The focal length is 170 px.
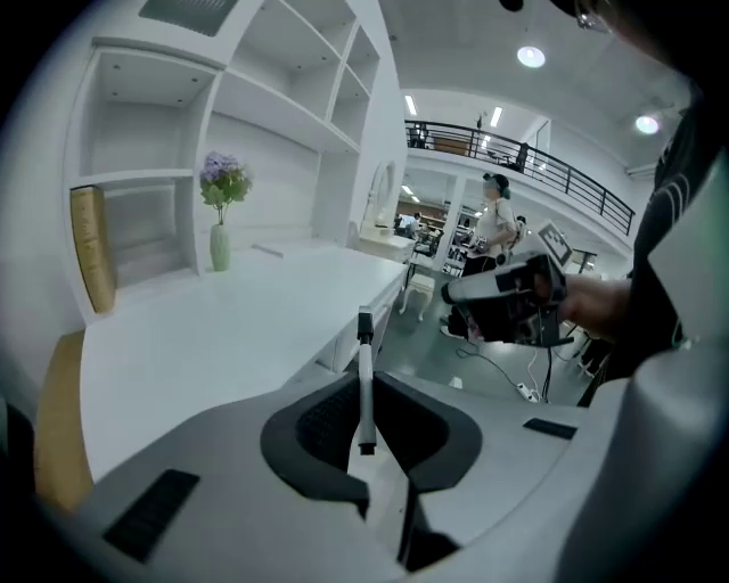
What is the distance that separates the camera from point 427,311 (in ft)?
6.983

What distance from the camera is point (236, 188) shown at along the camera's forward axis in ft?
1.020

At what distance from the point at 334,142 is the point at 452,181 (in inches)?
178.61

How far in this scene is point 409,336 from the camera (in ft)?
5.270

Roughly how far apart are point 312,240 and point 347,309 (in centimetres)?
70.6

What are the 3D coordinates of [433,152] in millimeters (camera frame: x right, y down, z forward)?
(1731, -3495, 3464)

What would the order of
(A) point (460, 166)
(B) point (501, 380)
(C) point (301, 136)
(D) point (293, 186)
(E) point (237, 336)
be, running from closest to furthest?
(E) point (237, 336) < (C) point (301, 136) < (D) point (293, 186) < (B) point (501, 380) < (A) point (460, 166)

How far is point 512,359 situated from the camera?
1.456m

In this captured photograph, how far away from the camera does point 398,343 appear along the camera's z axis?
149.9 cm

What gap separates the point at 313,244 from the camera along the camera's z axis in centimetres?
86.0

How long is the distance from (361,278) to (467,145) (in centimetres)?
524.1

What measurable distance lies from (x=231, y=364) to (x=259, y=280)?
0.886 feet

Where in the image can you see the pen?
[362,366]

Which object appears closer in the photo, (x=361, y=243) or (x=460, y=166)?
(x=361, y=243)

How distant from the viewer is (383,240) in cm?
159.2

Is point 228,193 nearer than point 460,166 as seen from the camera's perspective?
Yes

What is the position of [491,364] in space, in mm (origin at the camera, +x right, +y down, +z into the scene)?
(1219, 717, 1357)

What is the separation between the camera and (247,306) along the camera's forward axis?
11.65 inches
